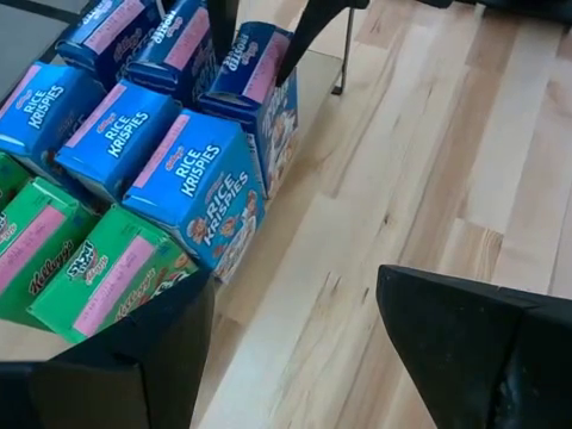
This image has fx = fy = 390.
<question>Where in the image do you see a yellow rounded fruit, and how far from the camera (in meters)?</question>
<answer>not found</answer>
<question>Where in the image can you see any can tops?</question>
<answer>no can tops visible</answer>
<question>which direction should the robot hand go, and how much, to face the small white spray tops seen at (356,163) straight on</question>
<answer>can't see any small white spray tops</answer>
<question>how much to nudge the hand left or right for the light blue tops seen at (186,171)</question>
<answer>0.051 meters left</answer>
